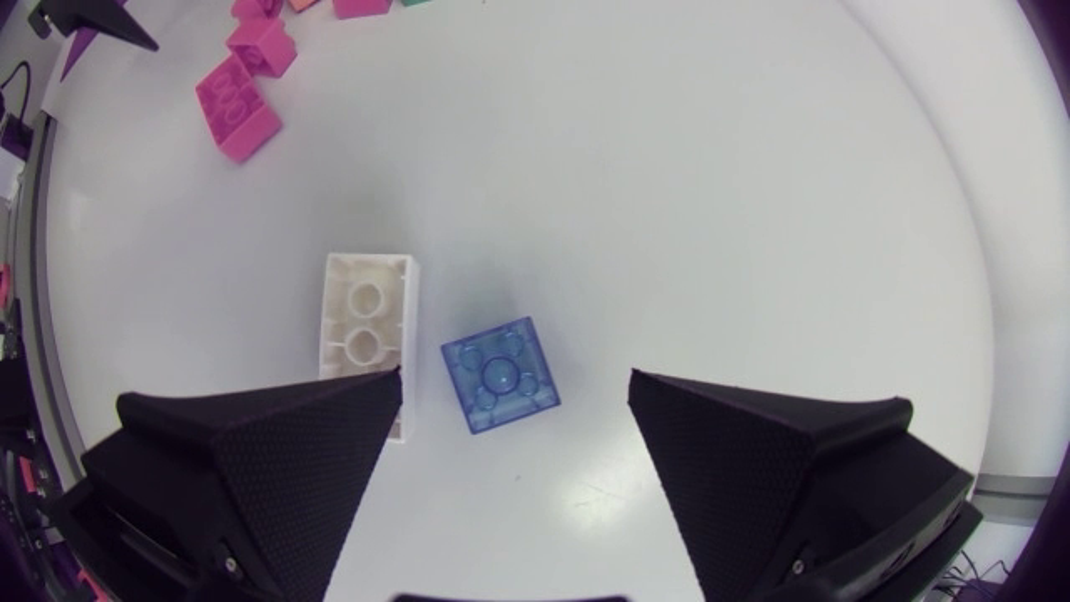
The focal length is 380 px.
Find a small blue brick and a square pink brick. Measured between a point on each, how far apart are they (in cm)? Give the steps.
Small blue brick: pixel (495, 362), depth ≈ 12.5 cm
Square pink brick: pixel (261, 44), depth ≈ 13.1 cm
Offset across the image ≈ 19.1 cm
Depth offset = 13.1 − 12.5 = 0.6 cm
Total distance = √(offset across the image² + depth offset²) = √(19.1² + 0.6²) = 19.1 cm
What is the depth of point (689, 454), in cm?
7.4
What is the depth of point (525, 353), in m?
0.13
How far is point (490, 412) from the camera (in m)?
0.12
